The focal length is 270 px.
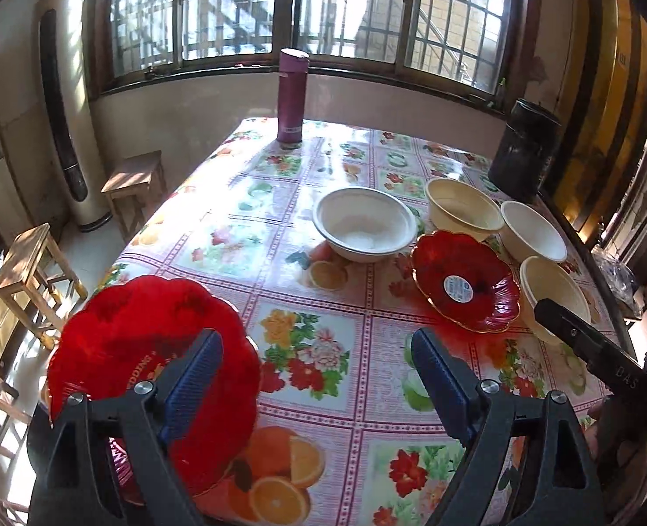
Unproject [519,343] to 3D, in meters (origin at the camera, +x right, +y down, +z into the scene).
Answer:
(0.244, 0.101, 0.262)

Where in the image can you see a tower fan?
(61, 100)

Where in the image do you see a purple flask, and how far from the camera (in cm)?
(292, 96), 51.5 cm

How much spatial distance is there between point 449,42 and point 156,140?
1876 millimetres

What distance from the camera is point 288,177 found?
0.471 m

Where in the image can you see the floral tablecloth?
[325,356]

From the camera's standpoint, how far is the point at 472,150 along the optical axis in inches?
48.76

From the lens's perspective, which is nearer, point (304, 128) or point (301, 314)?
point (301, 314)

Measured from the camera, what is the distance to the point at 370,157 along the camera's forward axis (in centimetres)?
57.5

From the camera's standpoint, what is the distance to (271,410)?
20.3 centimetres

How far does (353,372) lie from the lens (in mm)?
235

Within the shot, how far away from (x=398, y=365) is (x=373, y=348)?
3.0 centimetres

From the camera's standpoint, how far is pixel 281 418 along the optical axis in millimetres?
198

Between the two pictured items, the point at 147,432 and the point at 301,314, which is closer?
the point at 147,432

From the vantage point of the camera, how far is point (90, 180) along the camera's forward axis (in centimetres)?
122.3

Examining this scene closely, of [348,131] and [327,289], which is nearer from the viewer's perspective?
[327,289]

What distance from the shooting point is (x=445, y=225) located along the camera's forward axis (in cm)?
36.9

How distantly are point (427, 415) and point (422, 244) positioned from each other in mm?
205

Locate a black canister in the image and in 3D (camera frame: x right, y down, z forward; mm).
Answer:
(527, 148), at (481, -262, 461)

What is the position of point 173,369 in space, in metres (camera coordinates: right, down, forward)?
(-0.052, 0.037, 0.079)

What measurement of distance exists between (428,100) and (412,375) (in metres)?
1.333
